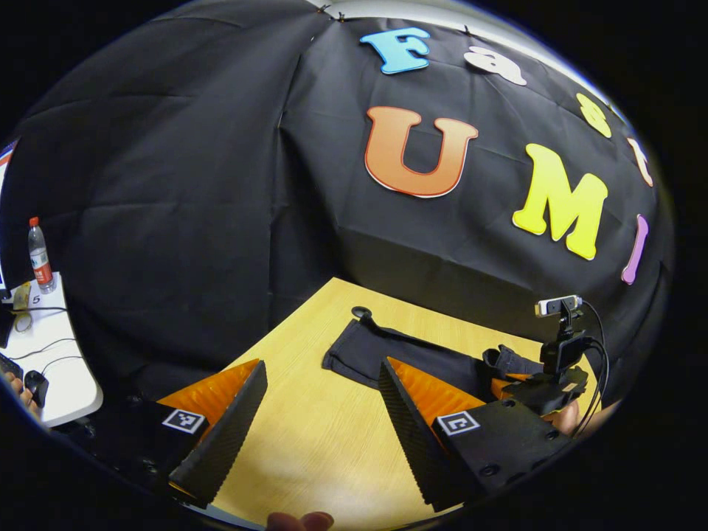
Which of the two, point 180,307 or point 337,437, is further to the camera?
point 180,307

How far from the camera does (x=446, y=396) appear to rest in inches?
3.66

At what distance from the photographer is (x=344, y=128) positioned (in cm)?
57.5

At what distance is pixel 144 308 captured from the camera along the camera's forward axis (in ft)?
1.443

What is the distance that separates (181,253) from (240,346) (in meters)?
0.459

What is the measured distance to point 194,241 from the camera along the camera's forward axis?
0.514 m

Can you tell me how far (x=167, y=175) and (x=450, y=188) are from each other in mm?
704

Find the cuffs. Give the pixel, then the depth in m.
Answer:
(361, 350), 0.424 m

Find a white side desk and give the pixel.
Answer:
(48, 353)

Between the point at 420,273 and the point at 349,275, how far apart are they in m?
0.231

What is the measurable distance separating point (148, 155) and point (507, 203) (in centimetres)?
89.3

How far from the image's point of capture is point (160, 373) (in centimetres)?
49.1

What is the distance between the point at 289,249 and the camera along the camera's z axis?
764 mm

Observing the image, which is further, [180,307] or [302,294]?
[302,294]

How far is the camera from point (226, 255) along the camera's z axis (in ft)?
1.999

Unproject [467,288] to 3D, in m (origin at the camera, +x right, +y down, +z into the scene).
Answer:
(0.327, 0.073, 0.621)

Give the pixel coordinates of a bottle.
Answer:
(39,255)

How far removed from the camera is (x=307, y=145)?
0.603 m

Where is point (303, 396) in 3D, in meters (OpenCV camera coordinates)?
(-0.071, 0.222, 0.297)

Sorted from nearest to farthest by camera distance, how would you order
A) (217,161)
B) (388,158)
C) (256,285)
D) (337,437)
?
(337,437)
(217,161)
(388,158)
(256,285)
